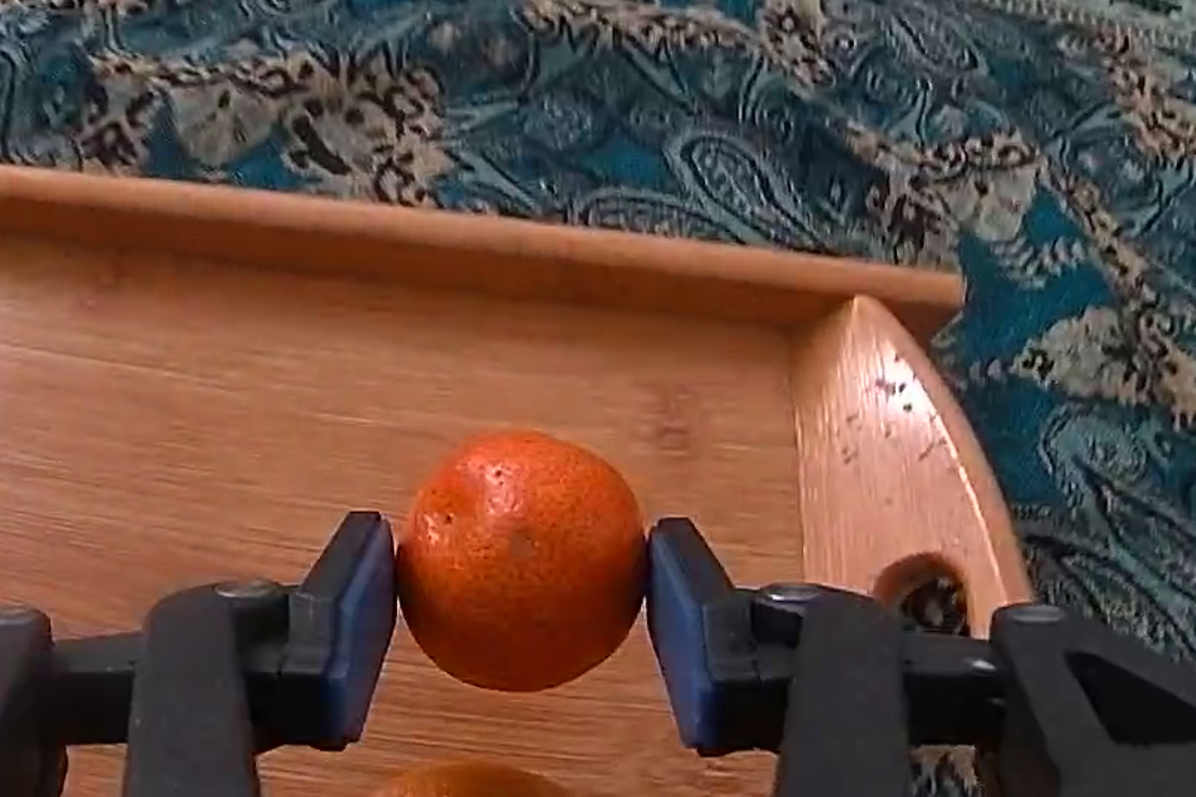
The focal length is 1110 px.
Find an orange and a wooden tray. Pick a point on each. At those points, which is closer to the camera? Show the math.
Orange: at (521, 573), depth ≈ 12.9 cm
Wooden tray: at (84, 399), depth ≈ 24.1 cm
Compare the depths: 12.9 < 24.1
Closer: orange
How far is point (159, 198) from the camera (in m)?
0.264
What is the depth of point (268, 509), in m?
0.227
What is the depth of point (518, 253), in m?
0.264
